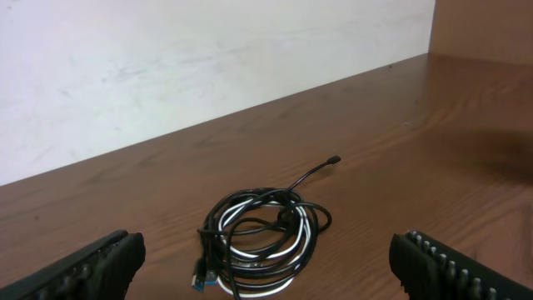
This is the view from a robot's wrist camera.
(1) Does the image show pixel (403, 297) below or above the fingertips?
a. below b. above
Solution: a. below
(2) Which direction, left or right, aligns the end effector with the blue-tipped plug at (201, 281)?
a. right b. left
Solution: b. left
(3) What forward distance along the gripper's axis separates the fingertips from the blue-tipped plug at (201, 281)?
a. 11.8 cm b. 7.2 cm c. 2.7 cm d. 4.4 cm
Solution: a. 11.8 cm
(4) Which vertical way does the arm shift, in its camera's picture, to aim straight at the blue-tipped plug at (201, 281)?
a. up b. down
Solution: b. down
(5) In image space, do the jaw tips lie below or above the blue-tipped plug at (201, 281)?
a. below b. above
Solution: b. above
